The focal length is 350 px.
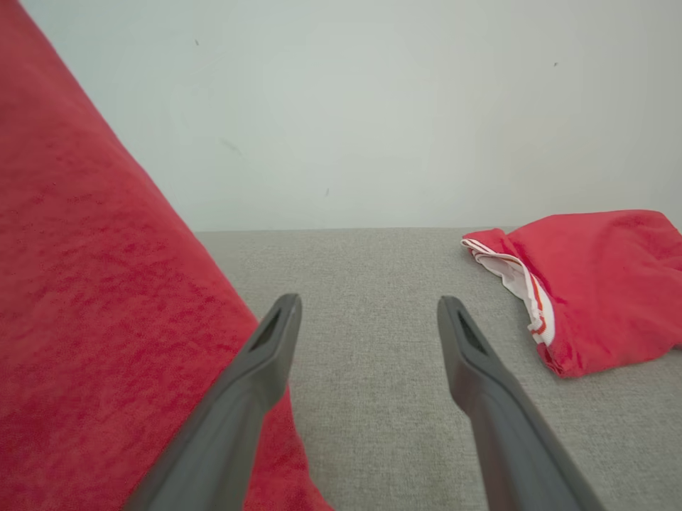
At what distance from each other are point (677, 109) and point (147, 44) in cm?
87.3

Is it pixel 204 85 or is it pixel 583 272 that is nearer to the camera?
pixel 583 272

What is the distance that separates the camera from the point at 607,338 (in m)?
0.203

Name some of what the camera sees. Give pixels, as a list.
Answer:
- hanging cloth (27, 283)

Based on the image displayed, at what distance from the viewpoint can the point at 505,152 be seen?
0.592 meters

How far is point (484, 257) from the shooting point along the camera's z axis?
0.318 m

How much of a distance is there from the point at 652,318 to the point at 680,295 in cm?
4.4

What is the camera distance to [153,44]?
60.2 centimetres

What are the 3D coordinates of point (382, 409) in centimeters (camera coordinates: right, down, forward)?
(2.3, 9.0, 19.4)

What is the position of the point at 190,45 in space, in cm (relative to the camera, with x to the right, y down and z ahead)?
(-24.0, -33.5, 59.5)

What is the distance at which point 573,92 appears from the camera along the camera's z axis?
0.542m

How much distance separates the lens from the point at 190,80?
2.026 ft

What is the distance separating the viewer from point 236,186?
2.236 feet

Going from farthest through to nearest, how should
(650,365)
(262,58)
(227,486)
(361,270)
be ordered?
(262,58)
(361,270)
(650,365)
(227,486)

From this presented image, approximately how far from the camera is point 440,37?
542 millimetres

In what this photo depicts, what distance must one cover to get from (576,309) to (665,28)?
22.48 inches

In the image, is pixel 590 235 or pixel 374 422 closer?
pixel 374 422

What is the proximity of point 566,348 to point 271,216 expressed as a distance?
58.5 centimetres
